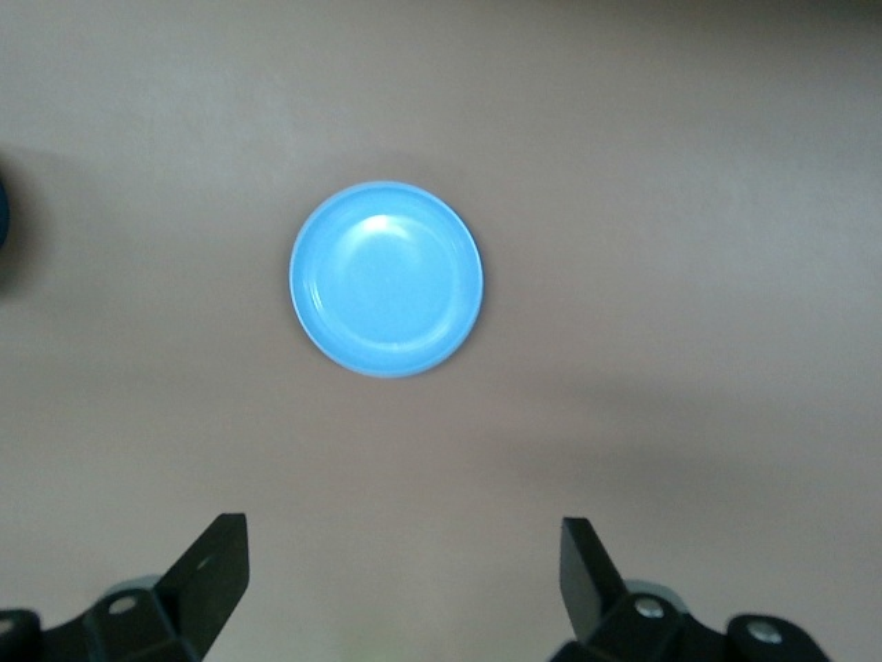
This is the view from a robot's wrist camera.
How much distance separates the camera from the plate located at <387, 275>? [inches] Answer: 22.0in
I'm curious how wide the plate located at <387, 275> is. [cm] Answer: 19.9cm
